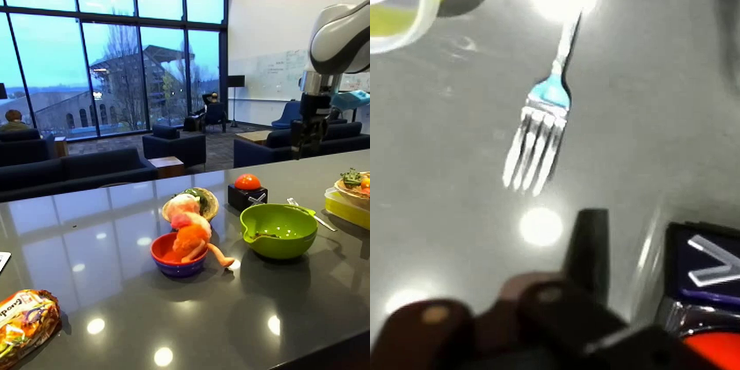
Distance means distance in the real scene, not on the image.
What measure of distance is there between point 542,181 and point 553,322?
300 mm

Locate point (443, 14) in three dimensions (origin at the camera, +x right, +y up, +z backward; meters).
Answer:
(-0.060, 0.094, -0.367)

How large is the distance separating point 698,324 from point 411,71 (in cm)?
21.7

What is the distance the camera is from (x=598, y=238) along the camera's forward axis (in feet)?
0.463

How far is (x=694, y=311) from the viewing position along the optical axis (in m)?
0.345

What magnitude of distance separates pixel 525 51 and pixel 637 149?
0.285ft

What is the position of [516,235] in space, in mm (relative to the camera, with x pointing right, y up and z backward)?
(-23, -33, -431)

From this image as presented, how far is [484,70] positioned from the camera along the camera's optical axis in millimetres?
379

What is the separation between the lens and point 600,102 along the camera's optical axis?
377mm

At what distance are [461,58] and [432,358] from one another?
296 millimetres

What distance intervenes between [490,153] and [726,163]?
0.473 feet

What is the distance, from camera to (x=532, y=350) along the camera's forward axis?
0.374 feet

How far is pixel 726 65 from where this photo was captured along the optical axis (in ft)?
1.154

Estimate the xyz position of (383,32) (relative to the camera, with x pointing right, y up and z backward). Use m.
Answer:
(-0.076, 0.069, -0.307)

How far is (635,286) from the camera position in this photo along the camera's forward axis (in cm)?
43.4

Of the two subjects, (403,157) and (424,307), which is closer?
(424,307)

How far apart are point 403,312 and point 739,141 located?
29.5cm

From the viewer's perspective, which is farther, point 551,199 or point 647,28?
point 551,199

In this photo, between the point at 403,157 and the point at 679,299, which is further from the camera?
the point at 403,157

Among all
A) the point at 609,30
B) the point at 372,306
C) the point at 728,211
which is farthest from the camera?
the point at 372,306

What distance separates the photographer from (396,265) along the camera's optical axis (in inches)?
18.05

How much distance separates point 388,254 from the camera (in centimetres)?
45.5

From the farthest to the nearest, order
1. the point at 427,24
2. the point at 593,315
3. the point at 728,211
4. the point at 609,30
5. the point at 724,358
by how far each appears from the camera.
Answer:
1. the point at 728,211
2. the point at 609,30
3. the point at 724,358
4. the point at 427,24
5. the point at 593,315
